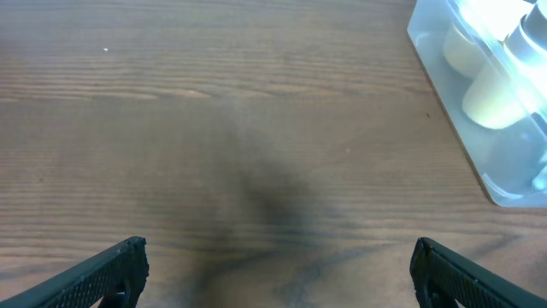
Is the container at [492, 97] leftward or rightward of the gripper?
Right
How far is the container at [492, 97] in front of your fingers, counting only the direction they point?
8 inches
